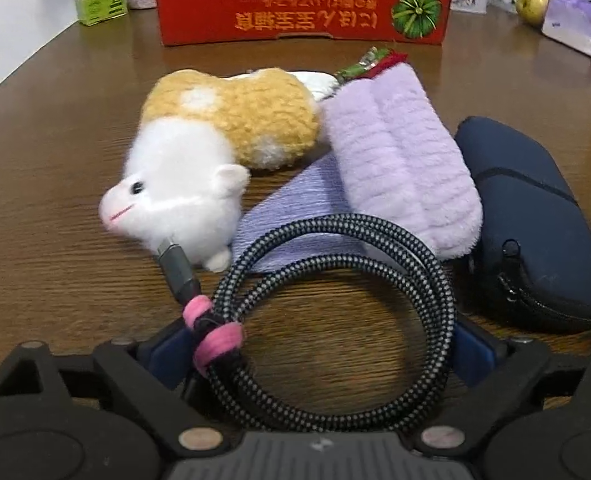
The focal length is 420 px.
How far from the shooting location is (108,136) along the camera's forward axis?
0.281 meters

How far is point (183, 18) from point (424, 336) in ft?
1.317

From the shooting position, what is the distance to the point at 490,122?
21.8 centimetres

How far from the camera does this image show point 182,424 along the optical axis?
0.217 ft

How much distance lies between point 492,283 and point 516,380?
78mm

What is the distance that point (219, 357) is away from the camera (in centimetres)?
12.5

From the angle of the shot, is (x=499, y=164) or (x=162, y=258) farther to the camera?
(x=499, y=164)

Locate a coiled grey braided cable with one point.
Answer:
[342,323]

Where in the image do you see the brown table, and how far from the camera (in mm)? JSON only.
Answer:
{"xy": [20, 268], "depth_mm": 190}

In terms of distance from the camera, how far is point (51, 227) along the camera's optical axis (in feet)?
0.699

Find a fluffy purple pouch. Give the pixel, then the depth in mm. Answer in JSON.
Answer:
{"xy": [397, 157], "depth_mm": 171}

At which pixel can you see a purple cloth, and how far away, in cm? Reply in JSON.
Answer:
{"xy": [292, 207], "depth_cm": 20.5}

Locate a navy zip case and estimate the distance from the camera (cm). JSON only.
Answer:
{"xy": [531, 223], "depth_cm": 15.5}

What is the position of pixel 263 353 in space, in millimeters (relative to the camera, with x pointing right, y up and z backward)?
(-13, -45, -160)

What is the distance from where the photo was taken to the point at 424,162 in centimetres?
16.8

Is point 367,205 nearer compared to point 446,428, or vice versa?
point 446,428

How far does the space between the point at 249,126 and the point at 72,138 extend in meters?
0.171

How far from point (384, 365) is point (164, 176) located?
0.118 metres

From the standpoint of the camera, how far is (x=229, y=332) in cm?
12.7

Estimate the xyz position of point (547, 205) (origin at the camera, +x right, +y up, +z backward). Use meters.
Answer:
(0.118, 0.015, -0.168)

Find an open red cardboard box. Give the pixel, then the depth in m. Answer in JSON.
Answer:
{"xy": [302, 2], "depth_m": 0.386}

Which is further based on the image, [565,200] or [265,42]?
[265,42]

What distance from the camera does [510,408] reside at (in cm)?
6.7
